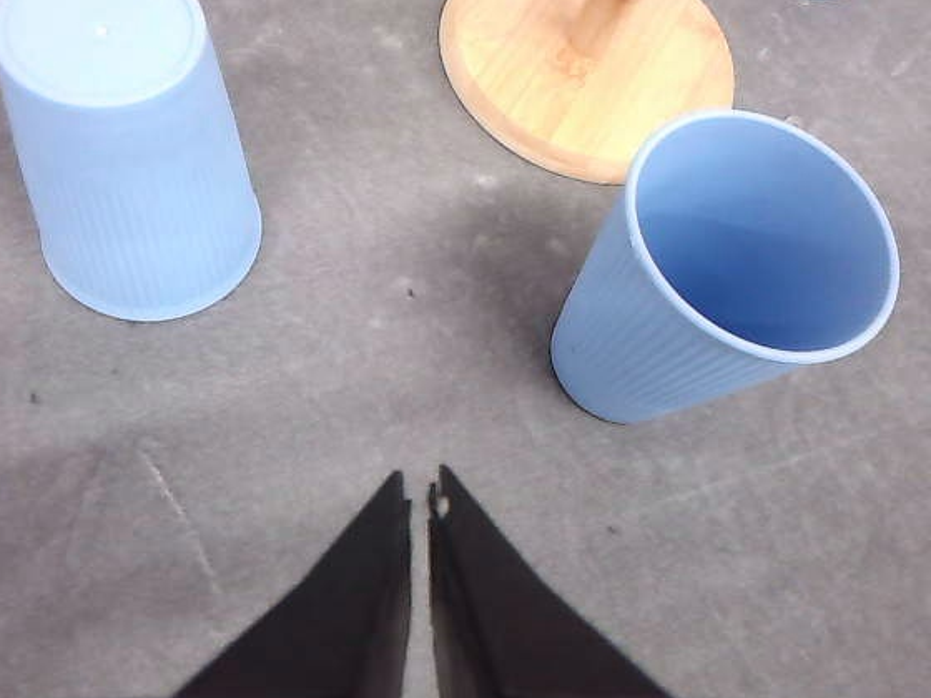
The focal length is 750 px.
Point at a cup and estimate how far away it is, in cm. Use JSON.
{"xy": [740, 265], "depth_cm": 28.3}
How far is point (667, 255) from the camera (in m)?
0.296
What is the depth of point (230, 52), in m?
0.355
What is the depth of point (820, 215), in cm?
24.8
